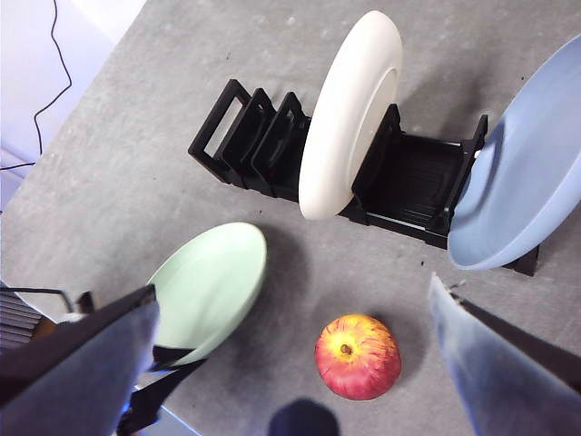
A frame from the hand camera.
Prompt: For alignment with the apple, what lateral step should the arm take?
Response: Right 0.5 inches.

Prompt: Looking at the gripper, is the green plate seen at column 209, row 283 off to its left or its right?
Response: Left.

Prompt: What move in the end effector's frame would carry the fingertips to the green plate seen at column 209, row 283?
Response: Left 4.2 inches, down 7.2 inches, forward 12.5 inches.

